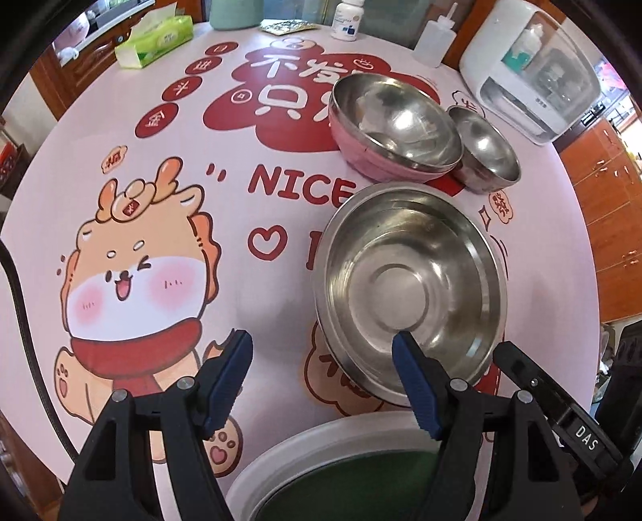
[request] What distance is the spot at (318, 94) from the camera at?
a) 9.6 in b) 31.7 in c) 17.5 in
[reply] a
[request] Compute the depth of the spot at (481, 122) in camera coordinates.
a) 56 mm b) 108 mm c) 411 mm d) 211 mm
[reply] d
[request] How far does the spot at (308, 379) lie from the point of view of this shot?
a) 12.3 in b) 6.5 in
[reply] b
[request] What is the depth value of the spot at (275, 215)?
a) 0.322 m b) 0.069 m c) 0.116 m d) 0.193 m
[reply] d
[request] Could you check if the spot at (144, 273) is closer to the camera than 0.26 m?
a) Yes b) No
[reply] a
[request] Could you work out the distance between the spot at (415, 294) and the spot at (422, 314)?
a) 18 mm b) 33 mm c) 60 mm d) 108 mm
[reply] a
